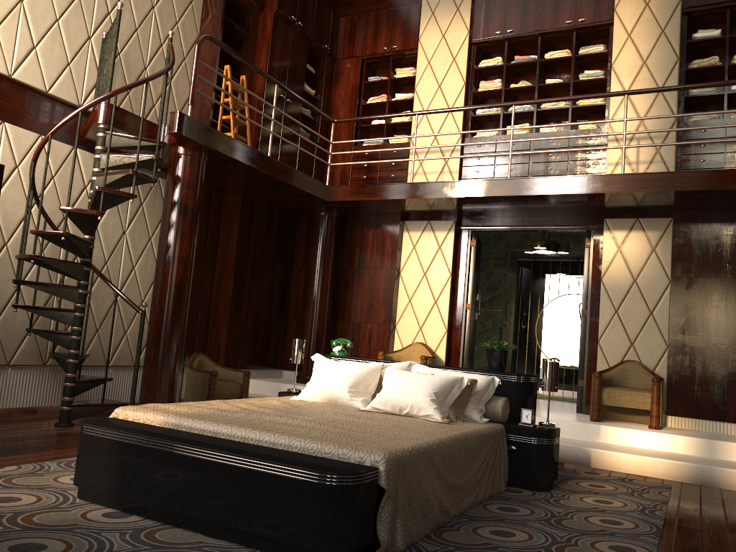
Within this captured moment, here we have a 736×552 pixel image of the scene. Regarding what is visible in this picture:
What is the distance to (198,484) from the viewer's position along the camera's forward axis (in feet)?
7.92

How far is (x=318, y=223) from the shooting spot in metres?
6.99

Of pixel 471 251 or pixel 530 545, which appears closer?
pixel 530 545

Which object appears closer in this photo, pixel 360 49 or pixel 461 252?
pixel 461 252

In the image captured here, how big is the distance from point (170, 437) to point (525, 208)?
4.49m

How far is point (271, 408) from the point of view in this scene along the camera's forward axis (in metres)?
3.29

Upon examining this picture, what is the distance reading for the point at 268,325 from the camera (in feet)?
23.4

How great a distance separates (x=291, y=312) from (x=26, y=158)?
11.2 feet

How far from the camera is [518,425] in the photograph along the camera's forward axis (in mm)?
3789

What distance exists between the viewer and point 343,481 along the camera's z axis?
218 cm

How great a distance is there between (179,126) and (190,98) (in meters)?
0.29

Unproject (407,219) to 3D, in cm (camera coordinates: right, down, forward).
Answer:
(44, -63, 708)

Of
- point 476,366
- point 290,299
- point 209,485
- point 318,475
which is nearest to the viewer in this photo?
point 318,475

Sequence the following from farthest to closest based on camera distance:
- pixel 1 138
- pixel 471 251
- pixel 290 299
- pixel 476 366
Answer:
1. pixel 476 366
2. pixel 290 299
3. pixel 471 251
4. pixel 1 138

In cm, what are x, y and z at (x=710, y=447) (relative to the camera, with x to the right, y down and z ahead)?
(258, 129, 480)

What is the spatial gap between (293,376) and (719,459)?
435 centimetres

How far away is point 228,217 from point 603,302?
152 inches

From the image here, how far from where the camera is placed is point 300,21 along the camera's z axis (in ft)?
23.4

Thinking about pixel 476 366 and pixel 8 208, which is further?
pixel 476 366

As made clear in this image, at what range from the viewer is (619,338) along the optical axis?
588 cm

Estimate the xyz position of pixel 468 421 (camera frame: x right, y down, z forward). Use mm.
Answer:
(578, 834, 3651)

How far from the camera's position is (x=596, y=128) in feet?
20.7

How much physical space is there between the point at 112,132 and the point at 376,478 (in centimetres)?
323
